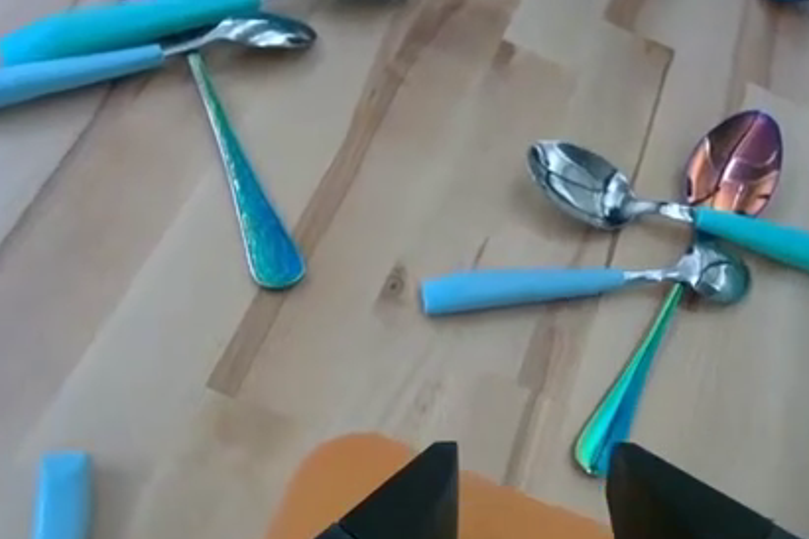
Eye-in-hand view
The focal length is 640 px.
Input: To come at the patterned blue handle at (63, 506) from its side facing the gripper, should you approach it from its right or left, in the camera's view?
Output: right
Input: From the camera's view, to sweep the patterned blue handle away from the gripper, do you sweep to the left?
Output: yes
